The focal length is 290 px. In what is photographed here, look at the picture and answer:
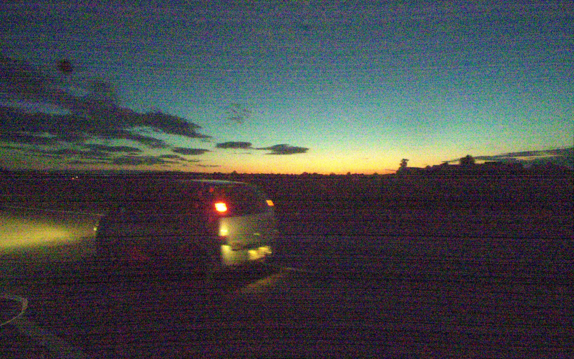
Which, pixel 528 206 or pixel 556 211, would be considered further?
pixel 528 206

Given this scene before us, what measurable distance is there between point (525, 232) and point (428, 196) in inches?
291

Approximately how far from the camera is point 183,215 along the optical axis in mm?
4731

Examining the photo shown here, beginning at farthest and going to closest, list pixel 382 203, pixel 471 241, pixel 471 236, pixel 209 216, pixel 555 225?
pixel 382 203 → pixel 555 225 → pixel 471 236 → pixel 471 241 → pixel 209 216

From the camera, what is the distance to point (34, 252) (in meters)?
6.89

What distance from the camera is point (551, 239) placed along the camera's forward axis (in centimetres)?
850

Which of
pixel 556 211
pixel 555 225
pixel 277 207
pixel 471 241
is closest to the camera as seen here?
pixel 277 207

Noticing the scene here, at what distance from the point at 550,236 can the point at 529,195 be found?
21.7 ft

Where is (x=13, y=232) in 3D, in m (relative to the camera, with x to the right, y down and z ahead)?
(-9.16, 1.53, 9.81)

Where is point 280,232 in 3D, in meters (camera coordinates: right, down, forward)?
(-0.10, 0.61, 3.96)

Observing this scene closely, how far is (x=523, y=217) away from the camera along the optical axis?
11.2 metres

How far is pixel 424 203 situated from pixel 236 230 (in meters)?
14.9

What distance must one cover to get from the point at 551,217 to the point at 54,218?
21327mm

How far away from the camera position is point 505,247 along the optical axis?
7.43 m

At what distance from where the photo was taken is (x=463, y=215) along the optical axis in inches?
491

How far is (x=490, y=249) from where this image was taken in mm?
7157

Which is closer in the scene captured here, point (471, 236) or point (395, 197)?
point (471, 236)

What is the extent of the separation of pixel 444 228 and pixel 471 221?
4.20 feet

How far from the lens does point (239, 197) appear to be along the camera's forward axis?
4213 mm

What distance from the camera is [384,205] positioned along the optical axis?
1511 centimetres

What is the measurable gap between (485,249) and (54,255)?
1016 cm

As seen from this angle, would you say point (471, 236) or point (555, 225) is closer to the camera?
point (471, 236)

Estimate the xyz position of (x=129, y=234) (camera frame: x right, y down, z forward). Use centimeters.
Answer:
(-287, 87, 535)
